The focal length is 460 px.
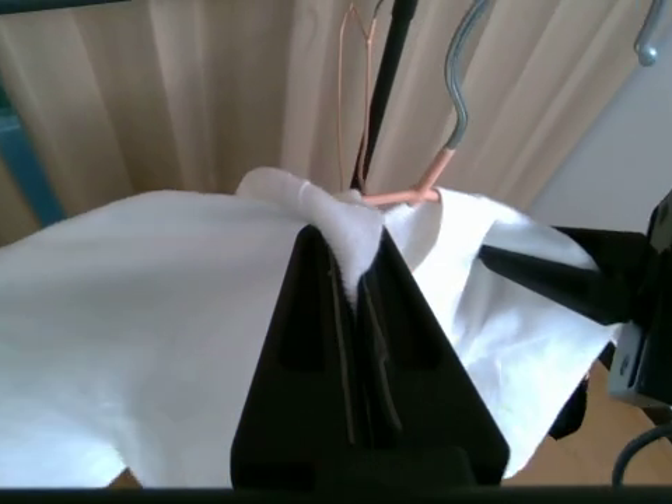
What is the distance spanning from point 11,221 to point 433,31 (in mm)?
730

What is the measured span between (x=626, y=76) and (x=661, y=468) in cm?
103.8

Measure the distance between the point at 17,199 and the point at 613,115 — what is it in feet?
3.983

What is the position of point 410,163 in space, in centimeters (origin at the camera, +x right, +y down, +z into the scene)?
(16.5, -20.0, 102.8)

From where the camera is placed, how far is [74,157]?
2.031ft

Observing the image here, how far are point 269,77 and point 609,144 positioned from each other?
86.0cm

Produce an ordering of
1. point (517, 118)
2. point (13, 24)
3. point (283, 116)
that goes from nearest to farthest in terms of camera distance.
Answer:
point (13, 24), point (283, 116), point (517, 118)

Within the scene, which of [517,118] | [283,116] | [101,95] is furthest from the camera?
[517,118]

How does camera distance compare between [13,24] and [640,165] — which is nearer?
[13,24]

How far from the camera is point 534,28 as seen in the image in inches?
32.62

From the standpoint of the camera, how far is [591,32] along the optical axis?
2.919ft

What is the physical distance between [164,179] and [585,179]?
1024 mm

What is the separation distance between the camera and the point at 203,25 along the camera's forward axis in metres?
0.570

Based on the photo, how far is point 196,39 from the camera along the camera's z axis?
1.904 ft

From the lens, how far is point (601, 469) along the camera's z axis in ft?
4.194

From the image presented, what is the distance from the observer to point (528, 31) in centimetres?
83.0

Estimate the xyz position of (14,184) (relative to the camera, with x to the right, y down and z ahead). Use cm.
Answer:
(-45.4, -9.6, 60.7)

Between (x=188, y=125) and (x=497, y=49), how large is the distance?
1.873ft

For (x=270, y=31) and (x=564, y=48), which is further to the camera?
(x=564, y=48)

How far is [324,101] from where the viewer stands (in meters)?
0.782

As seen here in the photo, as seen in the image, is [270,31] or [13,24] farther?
[270,31]

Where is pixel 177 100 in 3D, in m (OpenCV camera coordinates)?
(-0.231, -0.220, 0.641)

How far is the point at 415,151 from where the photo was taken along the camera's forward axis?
100.0 centimetres
